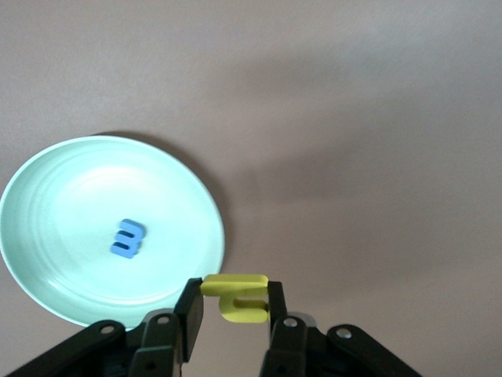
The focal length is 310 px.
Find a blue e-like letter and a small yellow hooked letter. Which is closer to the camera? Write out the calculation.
Blue e-like letter: at (128, 239), depth: about 29.6 cm
Small yellow hooked letter: at (235, 297), depth: about 15.1 cm
Depths: 15.1 < 29.6
Closer to the camera: small yellow hooked letter
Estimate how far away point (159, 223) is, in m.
0.300
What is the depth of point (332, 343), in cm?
10.6
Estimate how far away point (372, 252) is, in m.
0.339
